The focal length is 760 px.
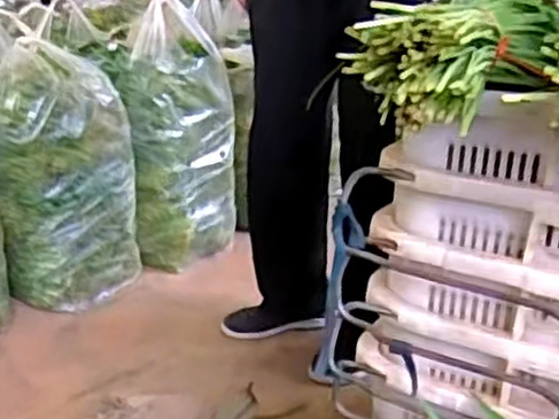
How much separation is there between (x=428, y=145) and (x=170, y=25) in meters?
1.106

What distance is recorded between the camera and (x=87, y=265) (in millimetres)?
1624

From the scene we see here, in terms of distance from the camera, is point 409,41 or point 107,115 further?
point 107,115

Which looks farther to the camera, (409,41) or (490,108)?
(490,108)

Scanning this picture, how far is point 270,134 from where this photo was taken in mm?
1439

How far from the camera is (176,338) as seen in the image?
5.131 feet

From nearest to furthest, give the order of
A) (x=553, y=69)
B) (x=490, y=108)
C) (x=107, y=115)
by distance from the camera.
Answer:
(x=553, y=69) → (x=490, y=108) → (x=107, y=115)

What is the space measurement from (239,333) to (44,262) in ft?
1.461

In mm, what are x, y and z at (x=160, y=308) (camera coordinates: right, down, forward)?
(-269, 221, 1669)

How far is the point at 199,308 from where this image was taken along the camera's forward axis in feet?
5.503

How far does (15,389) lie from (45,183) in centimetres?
43.9

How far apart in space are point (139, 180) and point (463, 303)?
1.081 metres

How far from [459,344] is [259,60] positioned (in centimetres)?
76.4

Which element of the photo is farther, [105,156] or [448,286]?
[105,156]

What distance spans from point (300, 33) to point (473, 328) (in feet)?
2.324

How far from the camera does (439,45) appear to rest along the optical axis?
61.6 cm

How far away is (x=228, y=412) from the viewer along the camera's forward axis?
1.149 meters

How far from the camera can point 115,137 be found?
63.95 inches

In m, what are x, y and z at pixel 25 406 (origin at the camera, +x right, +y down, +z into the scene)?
(-0.460, 0.358, 1.304)

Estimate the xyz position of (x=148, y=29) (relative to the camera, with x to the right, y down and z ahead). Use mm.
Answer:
(-299, -404, 1723)

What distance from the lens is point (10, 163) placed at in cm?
150.0

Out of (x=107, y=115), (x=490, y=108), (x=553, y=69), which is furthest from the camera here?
(x=107, y=115)

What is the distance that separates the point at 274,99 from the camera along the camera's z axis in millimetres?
1417
